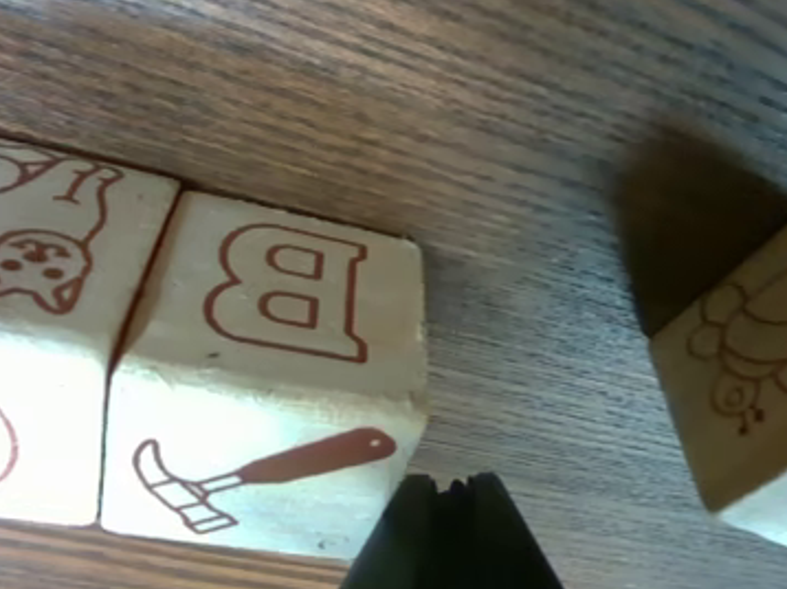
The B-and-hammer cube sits 7.0 cm from the camera.
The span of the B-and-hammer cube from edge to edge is 3.0 cm.
